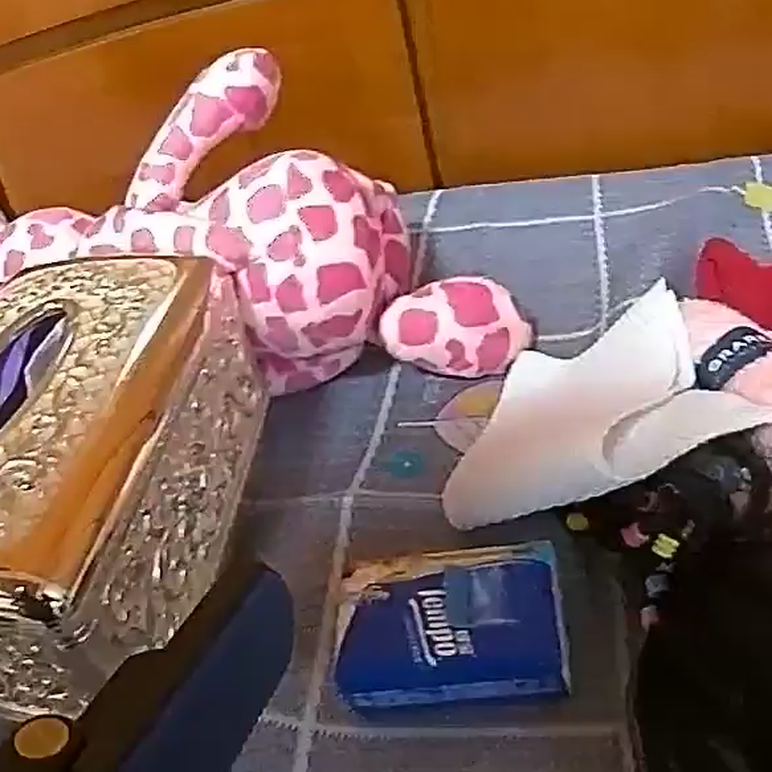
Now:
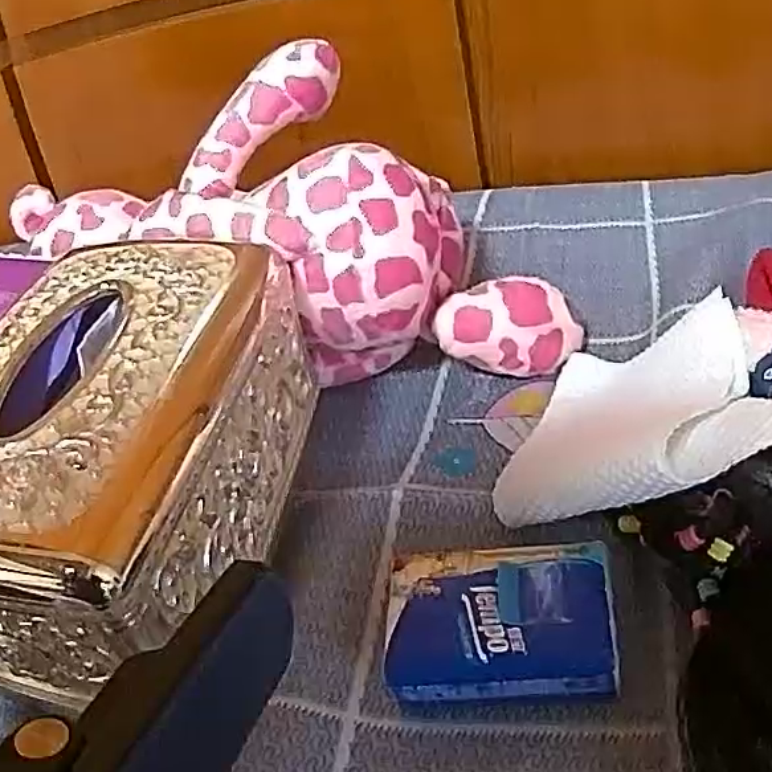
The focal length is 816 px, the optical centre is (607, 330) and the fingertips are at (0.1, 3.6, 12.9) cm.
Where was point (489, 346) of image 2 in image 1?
[436, 348]
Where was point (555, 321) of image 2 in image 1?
[501, 320]
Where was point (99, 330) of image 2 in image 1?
[46, 349]
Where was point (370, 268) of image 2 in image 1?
[311, 275]
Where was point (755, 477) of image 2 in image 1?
[701, 470]
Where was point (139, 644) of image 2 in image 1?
[96, 656]
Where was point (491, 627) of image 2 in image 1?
[439, 631]
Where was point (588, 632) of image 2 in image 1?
[536, 632]
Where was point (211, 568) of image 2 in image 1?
[162, 581]
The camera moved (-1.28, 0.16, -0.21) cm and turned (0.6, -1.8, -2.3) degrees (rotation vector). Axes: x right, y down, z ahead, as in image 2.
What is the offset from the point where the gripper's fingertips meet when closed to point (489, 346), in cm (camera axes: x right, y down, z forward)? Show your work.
Match in image 1: (436, 348)
Lens distortion: too large to triangulate
Depth by eye ≈ 36.5 cm
Right of the camera = (x − centre x) × depth / focal length = (489 − 607) × 36.5 / 816 = -5.3 cm
Down from the camera = (y − centre y) × depth / focal length = (346 − 330) × 36.5 / 816 = 0.7 cm
Offset = (right, down, depth) − fingertips = (-5.3, 0.7, 36.5) − (0.1, 3.6, 12.9) = (-5.4, -2.9, 23.6) cm
Between the fingers? no
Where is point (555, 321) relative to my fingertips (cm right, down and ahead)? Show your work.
Match in image 1: (501, 320)
Lens distortion: small
With the camera's turn undone = (501, 320) rotated by (-0.6, 1.8, 2.3) degrees = (527, 325)
Parallax in x = 527 − 555 = -28 px
Pixels from centre = 527 − 607 = -80 px
Depth = (focal length × move right − pixels from centre × move ahead) / parallax = (816 × (-1.28) − (-80) × (-0.21)) / (-28) = (-1044.48 − 16.8) / (-28) = -1061.28 / (-28) = 37.9 cm
Right of the camera = (x − centre x) × depth / focal length = (555 − 607) × 37.9 / 816 = -2.4 cm
Down from the camera = (y − centre y) × depth / focal length = (321 − 330) × 37.9 / 816 = -0.4 cm
Offset = (right, down, depth) − fingertips = (-2.4, -0.4, 37.9) − (0.1, 3.6, 12.9) = (-2.5, -4.0, 25.0) cm
Between the fingers? no
